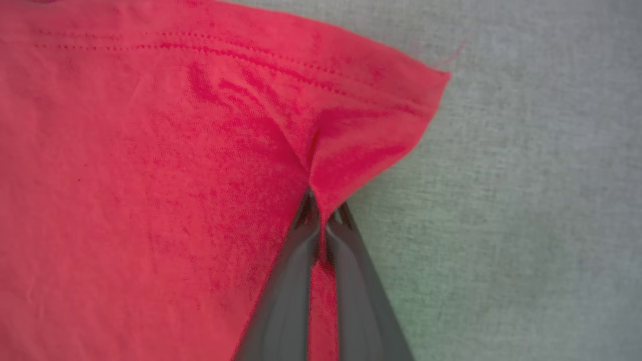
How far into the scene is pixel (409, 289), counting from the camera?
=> 0.100 metres
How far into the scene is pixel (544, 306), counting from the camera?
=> 0.105 metres
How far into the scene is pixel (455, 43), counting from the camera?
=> 0.090 metres
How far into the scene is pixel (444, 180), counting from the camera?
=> 0.096 metres
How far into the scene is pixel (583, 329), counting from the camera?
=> 0.109 metres
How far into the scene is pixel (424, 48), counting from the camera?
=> 0.091 metres
